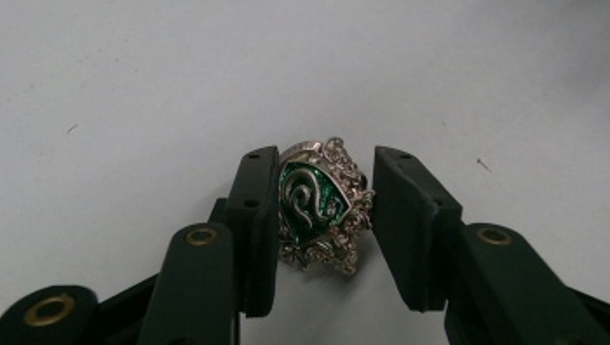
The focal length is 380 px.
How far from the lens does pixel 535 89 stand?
14.3 cm

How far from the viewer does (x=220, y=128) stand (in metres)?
0.13

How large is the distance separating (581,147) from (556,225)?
0.111 feet

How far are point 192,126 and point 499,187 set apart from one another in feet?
0.34

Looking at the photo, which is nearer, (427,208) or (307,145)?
(427,208)

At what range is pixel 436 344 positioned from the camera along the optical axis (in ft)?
0.33

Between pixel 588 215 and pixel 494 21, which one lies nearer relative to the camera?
pixel 588 215

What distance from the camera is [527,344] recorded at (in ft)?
0.16

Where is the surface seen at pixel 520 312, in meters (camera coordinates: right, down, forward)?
(0.031, 0.020, 0.054)

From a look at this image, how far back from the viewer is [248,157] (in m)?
0.10

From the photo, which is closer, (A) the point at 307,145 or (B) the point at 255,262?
(B) the point at 255,262

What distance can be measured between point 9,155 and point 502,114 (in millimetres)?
170

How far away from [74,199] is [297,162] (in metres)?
0.07

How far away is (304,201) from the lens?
0.10 meters

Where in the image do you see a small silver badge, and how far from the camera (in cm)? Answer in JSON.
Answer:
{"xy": [318, 204], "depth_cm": 9.4}

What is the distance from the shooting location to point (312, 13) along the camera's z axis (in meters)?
0.16

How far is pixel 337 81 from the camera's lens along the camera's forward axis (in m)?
0.14

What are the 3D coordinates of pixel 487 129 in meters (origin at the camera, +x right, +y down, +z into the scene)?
(0.064, -0.015, 0.134)
